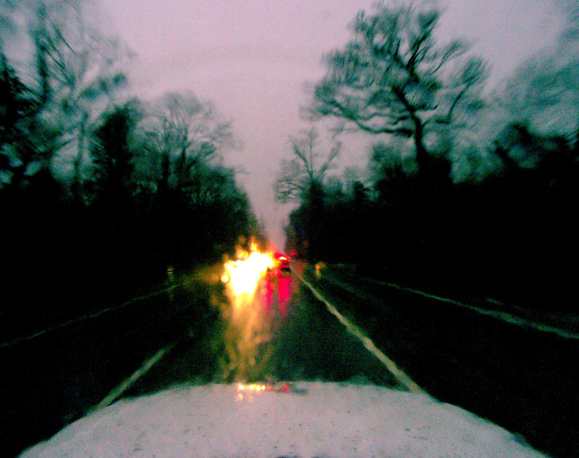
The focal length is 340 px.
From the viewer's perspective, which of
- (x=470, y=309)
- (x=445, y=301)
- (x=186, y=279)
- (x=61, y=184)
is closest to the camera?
(x=470, y=309)

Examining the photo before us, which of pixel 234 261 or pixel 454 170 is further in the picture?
pixel 234 261

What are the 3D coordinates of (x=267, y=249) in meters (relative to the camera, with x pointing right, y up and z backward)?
(-1.50, -1.42, -23.13)

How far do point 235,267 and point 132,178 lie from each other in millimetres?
14697

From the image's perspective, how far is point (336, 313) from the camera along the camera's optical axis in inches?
339

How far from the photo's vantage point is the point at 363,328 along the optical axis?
21.9 feet

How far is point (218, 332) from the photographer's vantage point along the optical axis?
6615mm

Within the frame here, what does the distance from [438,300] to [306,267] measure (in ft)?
30.5

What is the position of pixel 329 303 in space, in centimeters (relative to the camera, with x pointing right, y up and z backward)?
(116, -220, -1015)

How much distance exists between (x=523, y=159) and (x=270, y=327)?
26.0m

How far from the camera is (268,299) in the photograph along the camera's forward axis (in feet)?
74.7

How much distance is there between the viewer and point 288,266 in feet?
75.6

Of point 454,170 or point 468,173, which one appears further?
point 468,173

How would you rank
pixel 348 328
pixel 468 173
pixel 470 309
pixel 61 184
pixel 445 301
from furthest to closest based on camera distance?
pixel 468 173
pixel 61 184
pixel 445 301
pixel 470 309
pixel 348 328

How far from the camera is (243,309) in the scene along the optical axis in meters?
8.99

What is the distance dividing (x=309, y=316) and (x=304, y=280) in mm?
10338

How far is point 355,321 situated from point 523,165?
24.7 meters

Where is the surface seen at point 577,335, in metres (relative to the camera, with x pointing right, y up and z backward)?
(5.36, -1.98, -6.60)

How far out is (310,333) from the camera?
652cm

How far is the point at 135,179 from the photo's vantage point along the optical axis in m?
30.7

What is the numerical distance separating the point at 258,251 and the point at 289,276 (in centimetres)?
265

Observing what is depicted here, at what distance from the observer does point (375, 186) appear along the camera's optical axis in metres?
37.1

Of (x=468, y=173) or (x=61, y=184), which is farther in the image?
(x=468, y=173)
